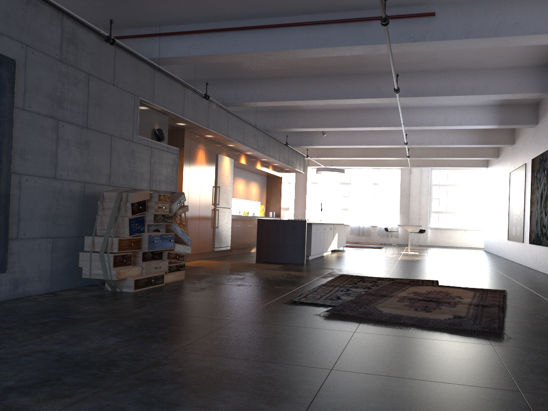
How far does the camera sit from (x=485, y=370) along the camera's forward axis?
10.2 feet

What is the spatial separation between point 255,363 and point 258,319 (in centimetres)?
139

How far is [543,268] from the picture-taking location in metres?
10.4

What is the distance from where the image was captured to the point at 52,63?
5.46 m

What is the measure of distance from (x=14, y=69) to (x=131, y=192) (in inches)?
71.0

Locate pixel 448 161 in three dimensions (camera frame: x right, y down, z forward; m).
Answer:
(6.58, -2.30, 20.17)

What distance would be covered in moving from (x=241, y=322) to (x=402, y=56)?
6.20m

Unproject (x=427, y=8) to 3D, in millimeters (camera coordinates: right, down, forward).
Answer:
(1837, -2856, 6521)

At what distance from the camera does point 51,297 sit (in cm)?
522

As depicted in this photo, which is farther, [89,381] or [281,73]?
[281,73]

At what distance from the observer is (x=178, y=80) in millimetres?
8064

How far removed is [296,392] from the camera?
8.47ft

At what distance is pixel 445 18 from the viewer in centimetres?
646

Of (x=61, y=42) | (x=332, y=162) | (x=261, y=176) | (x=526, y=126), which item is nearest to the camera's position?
(x=61, y=42)

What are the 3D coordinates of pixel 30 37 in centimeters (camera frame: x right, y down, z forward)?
(-287, -194, 515)

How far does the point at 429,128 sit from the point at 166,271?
8.31 m

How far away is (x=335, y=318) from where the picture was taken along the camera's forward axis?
15.2ft

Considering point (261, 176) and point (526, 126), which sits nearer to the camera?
point (526, 126)

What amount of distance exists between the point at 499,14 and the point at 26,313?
6.57 metres

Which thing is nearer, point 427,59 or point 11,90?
point 11,90

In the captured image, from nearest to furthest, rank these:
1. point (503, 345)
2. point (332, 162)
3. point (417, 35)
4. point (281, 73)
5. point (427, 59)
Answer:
point (503, 345)
point (417, 35)
point (427, 59)
point (281, 73)
point (332, 162)

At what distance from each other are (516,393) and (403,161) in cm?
1862

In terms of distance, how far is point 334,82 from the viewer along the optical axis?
9773 millimetres
